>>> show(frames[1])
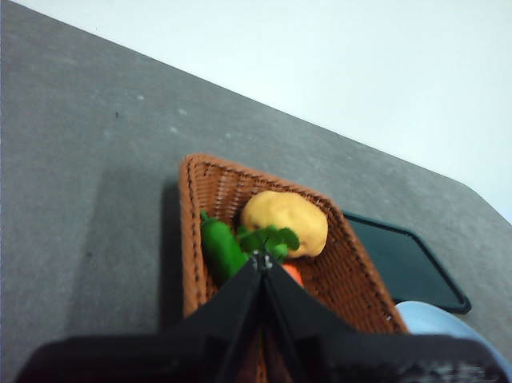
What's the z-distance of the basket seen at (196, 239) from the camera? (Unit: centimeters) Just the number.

27.9

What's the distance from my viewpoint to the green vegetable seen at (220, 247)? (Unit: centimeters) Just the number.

30.4

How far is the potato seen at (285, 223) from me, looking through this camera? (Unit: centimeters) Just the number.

34.5

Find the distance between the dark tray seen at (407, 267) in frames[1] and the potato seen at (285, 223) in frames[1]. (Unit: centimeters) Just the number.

27.3

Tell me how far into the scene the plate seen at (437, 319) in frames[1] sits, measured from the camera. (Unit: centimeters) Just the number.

43.0

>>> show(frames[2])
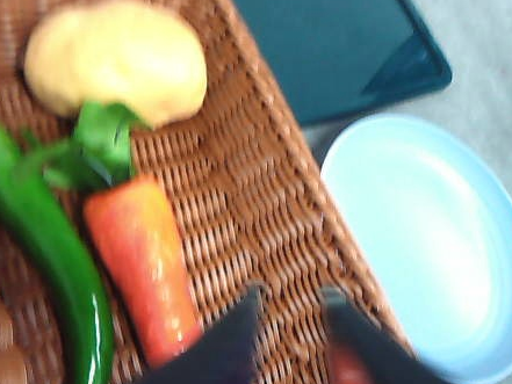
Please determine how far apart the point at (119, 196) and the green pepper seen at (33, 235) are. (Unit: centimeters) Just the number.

4.1

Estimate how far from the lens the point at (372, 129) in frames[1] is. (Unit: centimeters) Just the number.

94.5

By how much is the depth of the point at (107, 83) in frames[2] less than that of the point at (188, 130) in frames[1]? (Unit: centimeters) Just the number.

27.4

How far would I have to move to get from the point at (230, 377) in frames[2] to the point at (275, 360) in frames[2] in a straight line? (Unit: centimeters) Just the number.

1.4

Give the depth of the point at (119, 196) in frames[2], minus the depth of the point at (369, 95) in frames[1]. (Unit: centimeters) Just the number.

-61.7

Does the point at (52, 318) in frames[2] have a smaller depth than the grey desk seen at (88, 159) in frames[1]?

Yes.

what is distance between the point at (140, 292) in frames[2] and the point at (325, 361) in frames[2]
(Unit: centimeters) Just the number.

17.7

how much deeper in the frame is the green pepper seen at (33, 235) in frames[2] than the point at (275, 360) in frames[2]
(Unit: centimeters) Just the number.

14.4

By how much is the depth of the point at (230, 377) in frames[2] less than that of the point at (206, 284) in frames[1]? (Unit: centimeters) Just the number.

20.8

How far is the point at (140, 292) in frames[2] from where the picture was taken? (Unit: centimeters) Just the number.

25.4

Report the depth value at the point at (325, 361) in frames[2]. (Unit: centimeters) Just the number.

9.0

